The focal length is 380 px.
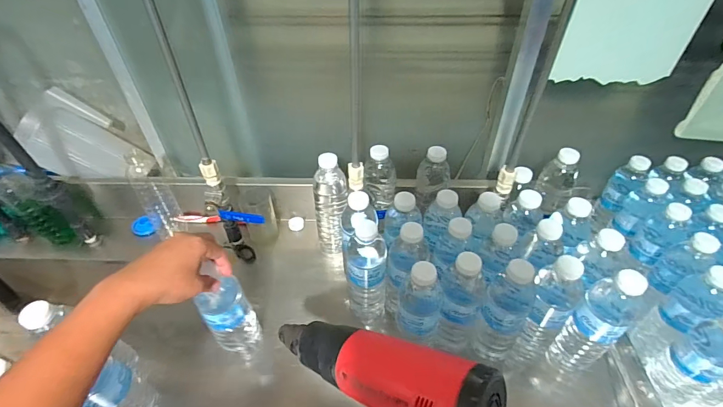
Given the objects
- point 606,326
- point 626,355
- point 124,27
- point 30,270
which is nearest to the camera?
point 606,326

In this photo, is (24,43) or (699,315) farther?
(24,43)

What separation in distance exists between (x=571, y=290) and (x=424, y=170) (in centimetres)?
29.1

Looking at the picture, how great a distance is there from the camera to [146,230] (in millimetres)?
802

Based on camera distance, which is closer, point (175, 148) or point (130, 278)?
point (130, 278)

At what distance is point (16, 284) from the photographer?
30.84 inches

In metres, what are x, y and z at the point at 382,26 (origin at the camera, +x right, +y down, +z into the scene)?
(0.046, -0.397, 0.842)

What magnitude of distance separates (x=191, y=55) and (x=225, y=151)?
19.8cm

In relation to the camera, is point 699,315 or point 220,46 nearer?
point 699,315

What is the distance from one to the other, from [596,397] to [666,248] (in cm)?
25.9

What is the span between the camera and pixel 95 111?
2.642 ft

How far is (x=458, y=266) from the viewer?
1.582ft

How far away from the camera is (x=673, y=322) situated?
1.791ft

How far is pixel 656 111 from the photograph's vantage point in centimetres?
87.8

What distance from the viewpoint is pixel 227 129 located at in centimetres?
78.3

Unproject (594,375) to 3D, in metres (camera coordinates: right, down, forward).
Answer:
(0.353, 0.260, 0.570)

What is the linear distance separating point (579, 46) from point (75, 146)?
1.043 metres

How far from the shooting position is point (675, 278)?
57.6 cm

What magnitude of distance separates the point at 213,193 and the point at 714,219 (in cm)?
81.8

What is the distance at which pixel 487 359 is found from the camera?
23.38 inches

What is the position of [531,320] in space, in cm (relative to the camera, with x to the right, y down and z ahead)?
(24.1, 16.6, 53.5)

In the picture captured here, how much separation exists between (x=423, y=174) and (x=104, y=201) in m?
0.687

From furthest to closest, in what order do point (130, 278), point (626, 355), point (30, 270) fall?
point (30, 270)
point (626, 355)
point (130, 278)
